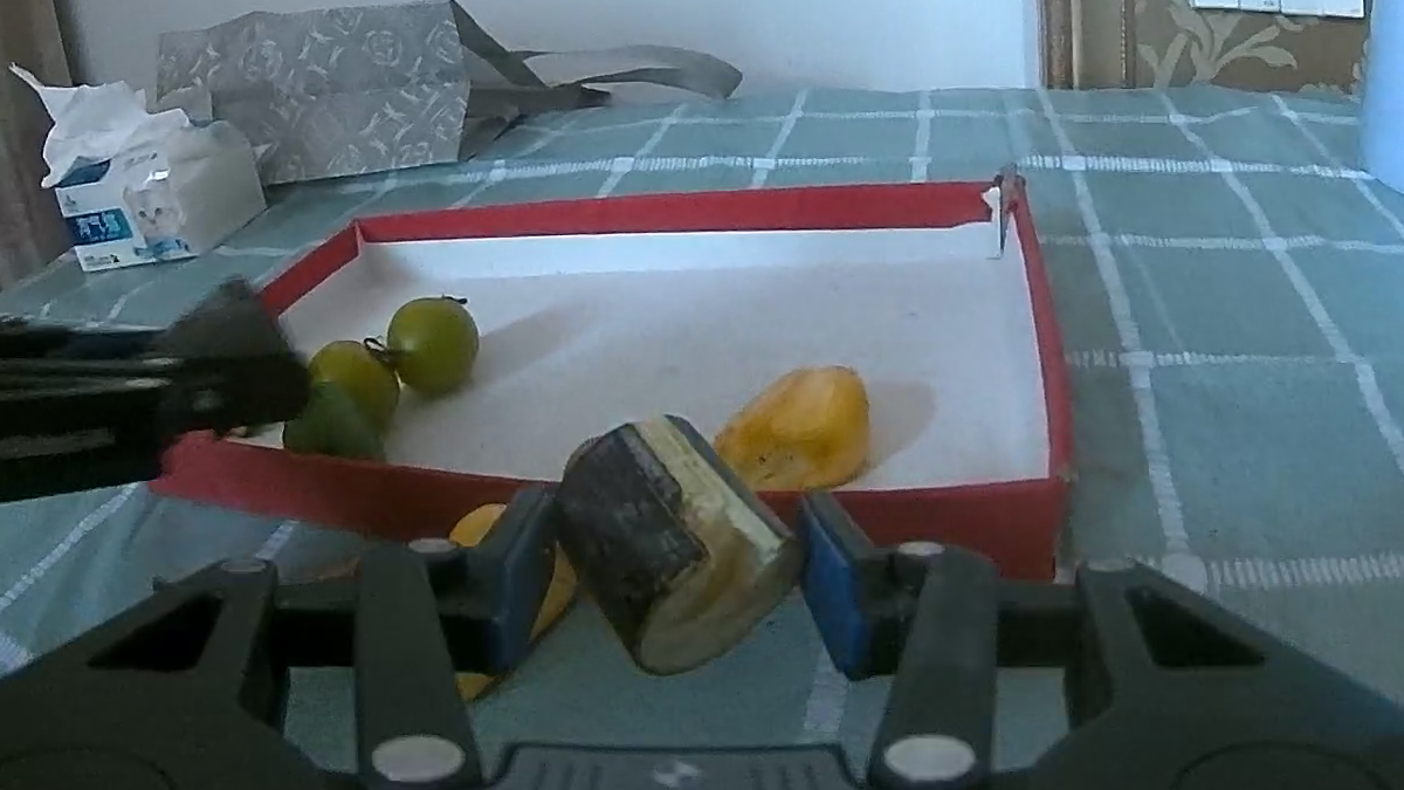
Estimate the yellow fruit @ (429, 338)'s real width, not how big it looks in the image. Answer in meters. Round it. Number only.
0.03
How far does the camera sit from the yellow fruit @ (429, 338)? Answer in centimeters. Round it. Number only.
31
